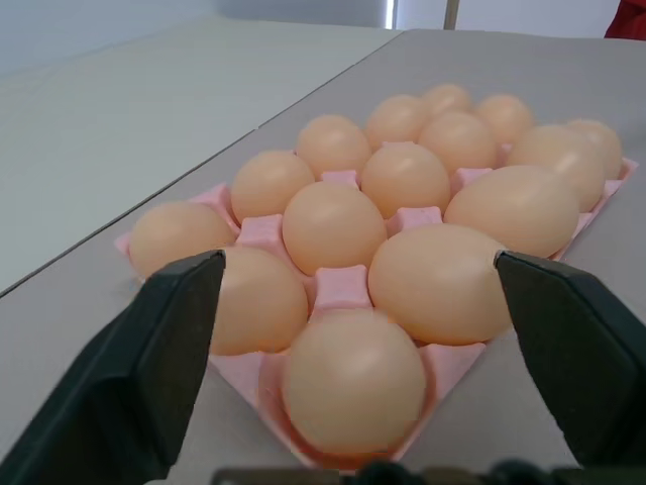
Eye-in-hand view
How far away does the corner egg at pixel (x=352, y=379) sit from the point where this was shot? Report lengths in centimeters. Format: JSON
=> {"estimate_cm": 9.6}
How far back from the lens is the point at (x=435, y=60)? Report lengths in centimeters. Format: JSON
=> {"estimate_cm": 46.8}
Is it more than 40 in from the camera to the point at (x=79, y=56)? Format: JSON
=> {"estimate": false}
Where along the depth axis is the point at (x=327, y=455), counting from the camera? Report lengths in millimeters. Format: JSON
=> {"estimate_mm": 102}
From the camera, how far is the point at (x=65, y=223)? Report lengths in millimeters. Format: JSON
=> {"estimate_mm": 215}
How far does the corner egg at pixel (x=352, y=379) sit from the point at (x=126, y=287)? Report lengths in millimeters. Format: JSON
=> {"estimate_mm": 128}
